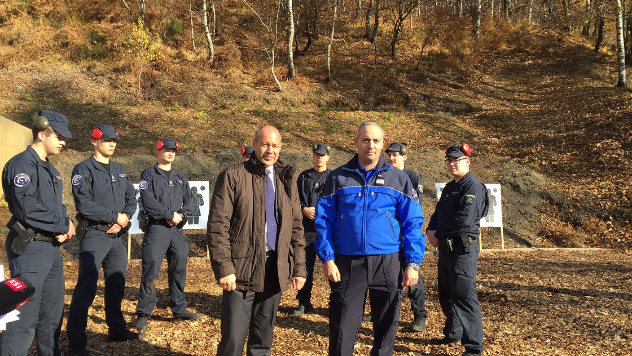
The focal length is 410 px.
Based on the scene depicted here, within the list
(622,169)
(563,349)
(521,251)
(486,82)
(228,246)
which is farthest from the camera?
(486,82)

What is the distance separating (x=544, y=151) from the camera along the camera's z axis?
49.1 feet

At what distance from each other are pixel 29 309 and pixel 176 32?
23675 mm

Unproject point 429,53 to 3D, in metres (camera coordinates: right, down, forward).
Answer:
(6.92, -7.55, 24.72)

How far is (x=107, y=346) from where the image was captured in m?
4.22

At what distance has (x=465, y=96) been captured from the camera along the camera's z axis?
20922 mm

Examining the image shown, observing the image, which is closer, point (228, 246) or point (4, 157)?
point (228, 246)

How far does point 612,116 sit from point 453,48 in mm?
10841

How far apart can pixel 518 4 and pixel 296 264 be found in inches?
1438

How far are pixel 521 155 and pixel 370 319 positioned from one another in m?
12.3

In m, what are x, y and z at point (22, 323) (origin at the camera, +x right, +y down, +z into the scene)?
(-2.27, 1.13, 3.15)

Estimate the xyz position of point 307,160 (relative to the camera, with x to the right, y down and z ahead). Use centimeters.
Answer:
(-28, -60, 1377)

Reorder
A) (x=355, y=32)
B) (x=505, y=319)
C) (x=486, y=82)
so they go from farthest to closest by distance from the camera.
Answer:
(x=355, y=32) > (x=486, y=82) > (x=505, y=319)

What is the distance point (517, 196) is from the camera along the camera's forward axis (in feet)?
41.1

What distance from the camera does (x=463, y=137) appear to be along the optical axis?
16703mm

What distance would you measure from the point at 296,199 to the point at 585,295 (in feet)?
16.5

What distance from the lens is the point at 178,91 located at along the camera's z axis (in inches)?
747

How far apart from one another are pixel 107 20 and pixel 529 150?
75.6ft

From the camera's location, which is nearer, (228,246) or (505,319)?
(228,246)

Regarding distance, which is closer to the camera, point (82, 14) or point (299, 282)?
point (299, 282)

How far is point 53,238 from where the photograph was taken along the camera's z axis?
3438mm

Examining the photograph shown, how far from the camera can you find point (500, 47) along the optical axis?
25.6 m

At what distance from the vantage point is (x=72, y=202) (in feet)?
35.9
